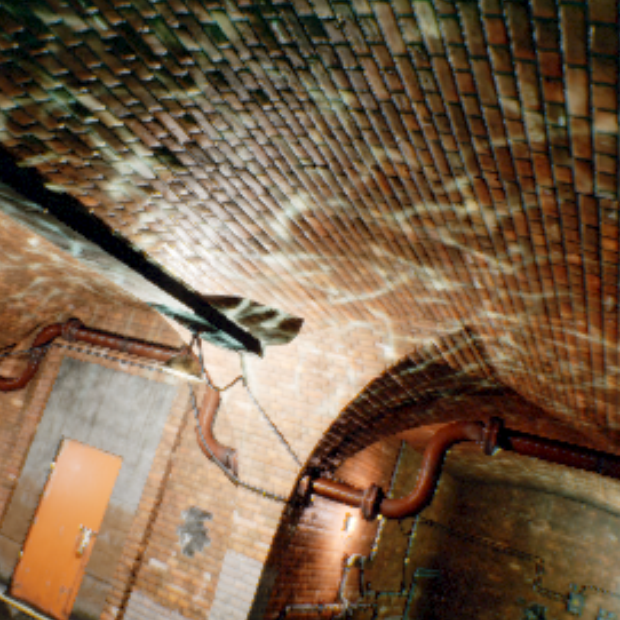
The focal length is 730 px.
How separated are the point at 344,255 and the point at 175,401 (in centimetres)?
451

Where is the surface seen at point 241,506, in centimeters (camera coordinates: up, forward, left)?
(-222, 815, 81)

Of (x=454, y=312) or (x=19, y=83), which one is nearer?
(x=19, y=83)

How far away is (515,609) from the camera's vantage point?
640 inches

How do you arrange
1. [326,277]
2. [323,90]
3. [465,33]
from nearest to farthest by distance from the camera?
[465,33] < [323,90] < [326,277]

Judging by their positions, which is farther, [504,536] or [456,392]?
[504,536]

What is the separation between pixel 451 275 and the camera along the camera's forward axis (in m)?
5.10

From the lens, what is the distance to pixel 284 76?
323 cm

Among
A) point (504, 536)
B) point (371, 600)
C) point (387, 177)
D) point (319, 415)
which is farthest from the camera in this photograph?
point (504, 536)

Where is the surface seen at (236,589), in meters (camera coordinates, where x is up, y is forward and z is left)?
(-3.06, 7.90, 0.83)

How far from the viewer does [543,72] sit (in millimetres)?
2716

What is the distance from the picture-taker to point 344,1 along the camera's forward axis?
266 cm

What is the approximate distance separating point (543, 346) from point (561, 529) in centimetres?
1191

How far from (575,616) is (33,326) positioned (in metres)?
12.6

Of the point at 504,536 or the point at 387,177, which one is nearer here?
the point at 387,177

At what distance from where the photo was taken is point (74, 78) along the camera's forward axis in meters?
3.47

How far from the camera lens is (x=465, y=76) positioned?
9.51 ft

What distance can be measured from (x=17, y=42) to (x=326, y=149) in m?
1.57

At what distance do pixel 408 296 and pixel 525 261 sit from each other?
1.40m

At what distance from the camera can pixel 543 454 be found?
7428 mm

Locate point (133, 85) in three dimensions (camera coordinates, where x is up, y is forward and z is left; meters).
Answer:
(1.09, 3.49, 0.87)

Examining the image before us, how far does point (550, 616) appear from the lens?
16014 mm

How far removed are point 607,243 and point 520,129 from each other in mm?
1001
